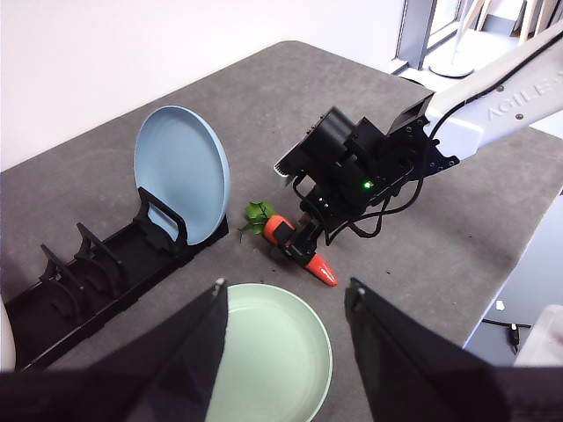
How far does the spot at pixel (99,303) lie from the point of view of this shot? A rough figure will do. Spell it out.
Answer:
Twenty-one inches
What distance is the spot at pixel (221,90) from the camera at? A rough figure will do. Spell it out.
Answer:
Thirty-eight inches
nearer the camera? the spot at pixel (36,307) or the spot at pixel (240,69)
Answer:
The spot at pixel (36,307)
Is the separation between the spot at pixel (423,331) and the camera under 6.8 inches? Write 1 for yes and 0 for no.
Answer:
1
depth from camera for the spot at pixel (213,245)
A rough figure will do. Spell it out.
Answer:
Twenty-four inches
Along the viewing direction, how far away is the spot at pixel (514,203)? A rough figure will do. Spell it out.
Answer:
Twenty-six inches
